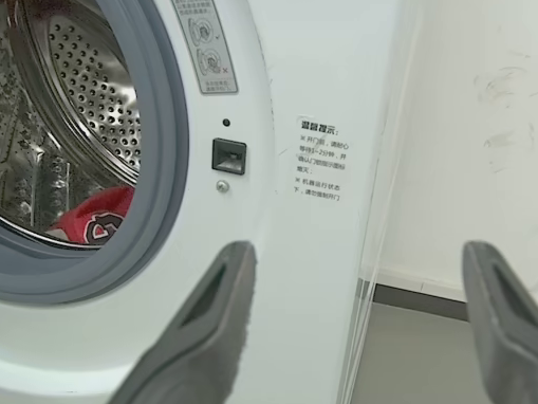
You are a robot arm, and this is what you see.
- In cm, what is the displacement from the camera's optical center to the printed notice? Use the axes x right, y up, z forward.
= (-1.5, 4.6, 30.9)
